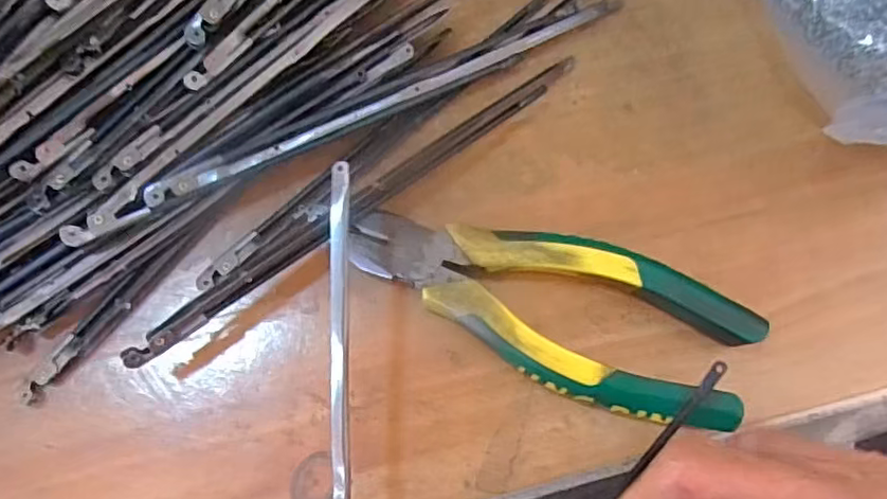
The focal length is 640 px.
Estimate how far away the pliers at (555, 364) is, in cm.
22.3
